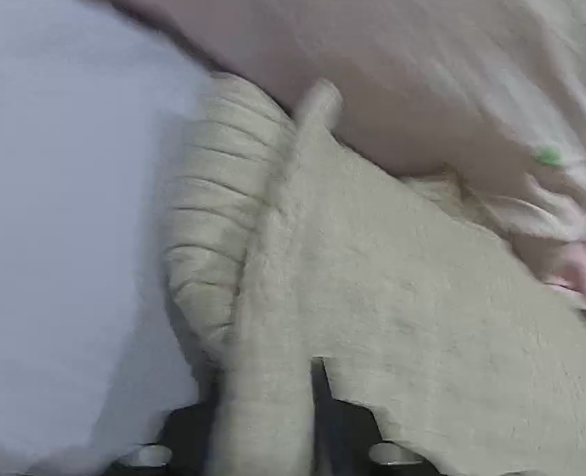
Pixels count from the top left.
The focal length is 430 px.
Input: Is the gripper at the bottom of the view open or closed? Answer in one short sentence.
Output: It looks closed or nearly closed, with the cloth between its dark fingers.
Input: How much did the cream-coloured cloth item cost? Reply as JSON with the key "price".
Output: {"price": "can't tell from the photo"}
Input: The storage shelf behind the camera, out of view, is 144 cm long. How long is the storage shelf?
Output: 144 cm
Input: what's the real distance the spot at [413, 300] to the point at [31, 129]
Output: ~16.0cm.
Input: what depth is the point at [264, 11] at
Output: ~17.6cm.
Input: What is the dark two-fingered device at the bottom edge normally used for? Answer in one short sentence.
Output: It is used for gripping and picking up objects.
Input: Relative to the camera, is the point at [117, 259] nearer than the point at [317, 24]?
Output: Yep.
